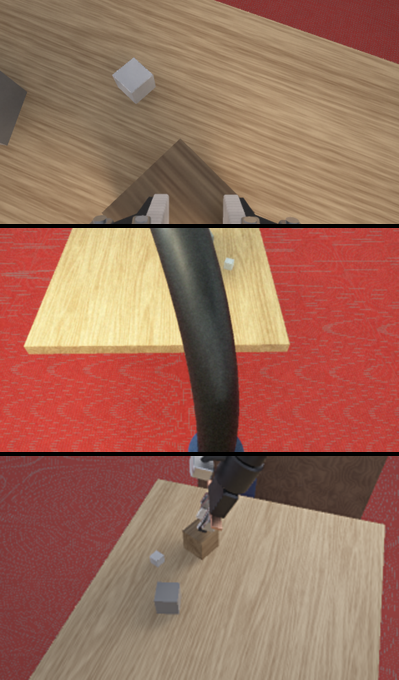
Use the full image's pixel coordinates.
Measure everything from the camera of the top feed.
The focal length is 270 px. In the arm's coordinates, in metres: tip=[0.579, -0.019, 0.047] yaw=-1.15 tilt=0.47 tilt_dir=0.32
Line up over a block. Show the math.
Block: at (186, 209)
Where the gripper would land: (195, 216)
Gap right in the image ~ -0.005 m
Gap up in the image ~ 0.003 m
Image right, in the arm's axes = (cos(yaw), sin(yaw)) = (cos(-1.15), sin(-1.15)) = (0.408, -0.913)
Image up, in the arm's axes = (-sin(yaw), cos(yaw)) = (0.913, 0.408)
Move = gap right * image right + gap up * image up = -0.005 * (0.408, -0.913) + 0.003 * (0.913, 0.408) = (0.001, 0.006) m
Goal = tip + move = (0.579, -0.019) + (0.001, 0.006) = (0.580, -0.013) m
Length of the move = sqrt(0.001**2 + 0.006**2) = 0.006 m
Already lined up (within 0.02 m)? 0.006 < 0.02, so yes
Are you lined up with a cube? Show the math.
Cube: at (134, 80)
Where the gripper would land: (195, 216)
Gap right in the image ~ -0.043 m
Gap up in the image ~ 0.090 m
Image right, in the arm's axes = (cos(yaw), sin(yaw)) = (cos(-1.15), sin(-1.15)) = (0.408, -0.913)
Image up, in the arm's axes = (-sin(yaw), cos(yaw)) = (0.913, 0.408)
Move = gap right * image right + gap up * image up = -0.043 * (0.408, -0.913) + 0.090 * (0.913, 0.408) = (0.065, 0.076) m
Goal = tip + move = (0.579, -0.019) + (0.065, 0.076) = (0.644, 0.057) m
Length of the move = sqrt(0.065**2 + 0.076**2) = 0.100 m
Lined up (within 0.02 m)? 0.100 >= 0.02, so no
